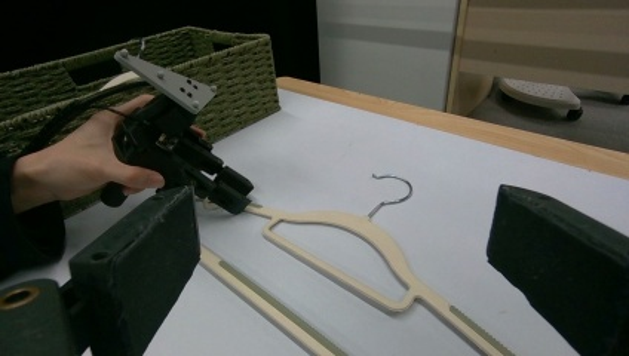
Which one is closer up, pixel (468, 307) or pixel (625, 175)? pixel (468, 307)
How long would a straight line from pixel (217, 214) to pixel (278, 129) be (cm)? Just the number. 19.2
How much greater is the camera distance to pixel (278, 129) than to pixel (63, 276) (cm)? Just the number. 20.0
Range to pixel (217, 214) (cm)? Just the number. 34.9
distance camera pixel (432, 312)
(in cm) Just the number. 23.4
